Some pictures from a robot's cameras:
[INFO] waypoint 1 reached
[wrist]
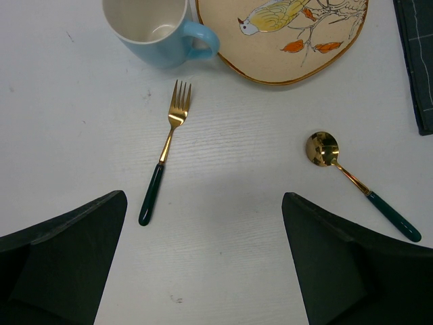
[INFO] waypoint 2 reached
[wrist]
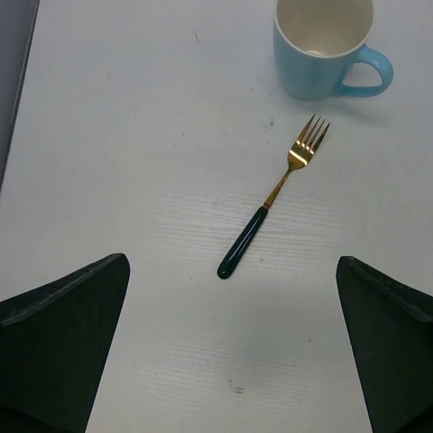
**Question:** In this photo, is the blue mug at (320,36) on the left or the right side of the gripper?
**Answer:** right

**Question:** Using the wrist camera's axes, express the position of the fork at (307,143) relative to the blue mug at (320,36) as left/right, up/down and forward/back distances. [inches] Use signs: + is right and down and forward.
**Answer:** -0.4, 4.1, 0.6

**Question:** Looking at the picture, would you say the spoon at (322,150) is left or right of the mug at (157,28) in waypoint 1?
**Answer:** right

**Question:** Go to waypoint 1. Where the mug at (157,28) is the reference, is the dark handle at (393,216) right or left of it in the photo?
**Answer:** right

